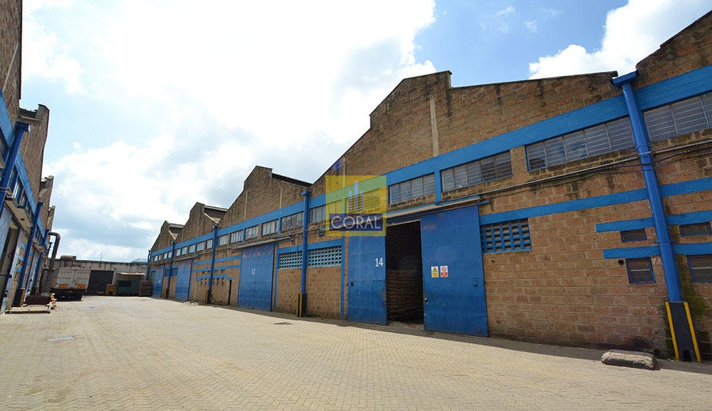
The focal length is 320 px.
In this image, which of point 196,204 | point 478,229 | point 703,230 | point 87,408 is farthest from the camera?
point 196,204

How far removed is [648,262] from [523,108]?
5.87 meters

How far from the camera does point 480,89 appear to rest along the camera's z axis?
12.3 meters

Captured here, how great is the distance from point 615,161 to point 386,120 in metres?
9.73

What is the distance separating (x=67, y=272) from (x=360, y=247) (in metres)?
46.6

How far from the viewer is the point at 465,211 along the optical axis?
39.2 ft

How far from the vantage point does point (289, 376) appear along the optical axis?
594 centimetres

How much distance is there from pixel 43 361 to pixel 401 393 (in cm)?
776

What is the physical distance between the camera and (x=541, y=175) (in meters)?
10.2

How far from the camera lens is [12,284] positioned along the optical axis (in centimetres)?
1917

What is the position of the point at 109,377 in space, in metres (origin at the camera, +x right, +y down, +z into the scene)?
(-4.48, 3.12, 5.83)

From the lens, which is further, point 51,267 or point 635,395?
point 51,267

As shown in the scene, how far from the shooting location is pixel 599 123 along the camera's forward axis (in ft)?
30.6

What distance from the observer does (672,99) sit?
26.9ft

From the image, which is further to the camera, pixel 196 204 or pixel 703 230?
pixel 196 204

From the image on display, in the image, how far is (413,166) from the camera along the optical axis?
563 inches

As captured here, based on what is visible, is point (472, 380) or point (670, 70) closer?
point (472, 380)

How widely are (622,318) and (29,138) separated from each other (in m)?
24.1

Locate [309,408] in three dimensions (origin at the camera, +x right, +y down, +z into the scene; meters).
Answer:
(-0.63, 2.75, 4.34)

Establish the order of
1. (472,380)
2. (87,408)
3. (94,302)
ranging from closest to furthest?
(87,408)
(472,380)
(94,302)

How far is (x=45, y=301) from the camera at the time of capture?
23766 millimetres

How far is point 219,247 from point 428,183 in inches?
897

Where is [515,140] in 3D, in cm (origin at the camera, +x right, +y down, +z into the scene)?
(553, -227, 1111)
